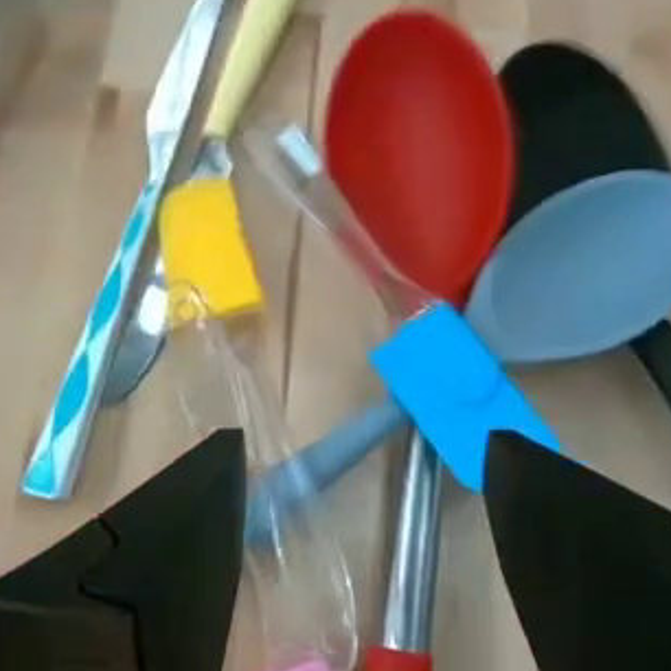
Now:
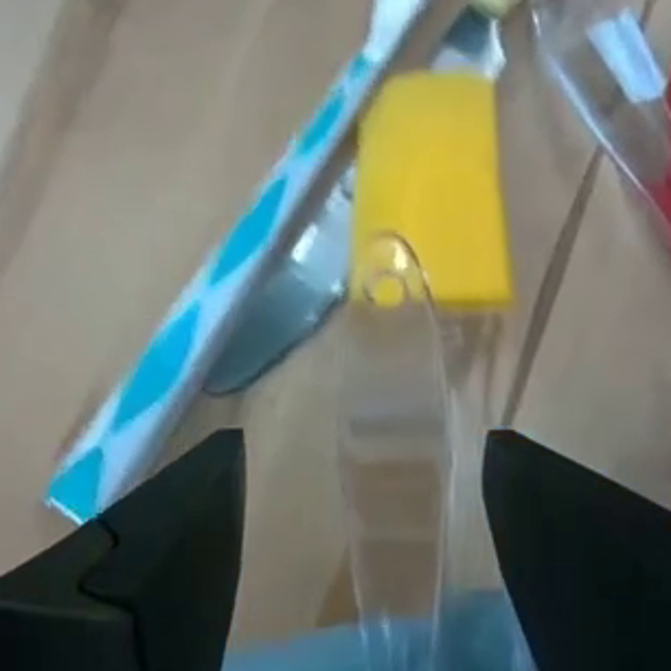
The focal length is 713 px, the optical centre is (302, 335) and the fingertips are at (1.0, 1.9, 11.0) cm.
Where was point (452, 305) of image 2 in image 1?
[225, 314]
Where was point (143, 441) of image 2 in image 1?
[73, 441]
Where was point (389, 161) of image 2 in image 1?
[178, 243]
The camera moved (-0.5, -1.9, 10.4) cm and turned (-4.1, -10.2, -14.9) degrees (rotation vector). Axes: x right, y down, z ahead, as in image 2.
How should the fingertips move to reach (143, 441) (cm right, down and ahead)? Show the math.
In image 1: (73, 441)
Lens distortion: small
Corrected for the turn = (73, 441) rotated by (4.1, 10.2, 14.9) degrees = (194, 343)
Shift in y = 343 - 441 = -98 px
Pixels from centre = 343 - 335 = 8 px
Depth = (focal length · move down - pixels from centre · move ahead) / shift = (713 · (-1.9) - 8 · 10.4) / (-98) = (-1354.7 - 83.2) / (-98) = -1437.9 / (-98) = 14.7 cm
Right of the camera = (x - centre x) · depth / focal length = (143 - 302) · 14.7 / 713 = -3.3 cm
Down from the camera = (y - centre y) · depth / focal length = (441 - 335) · 14.7 / 713 = 2.2 cm
Offset = (right, down, depth) - fingertips = (-3.3, 2.2, 14.7) - (1.0, 1.9, 11.0) = (-4.3, 0.3, 3.7) cm
Would the fingertips close on that exact spot? no
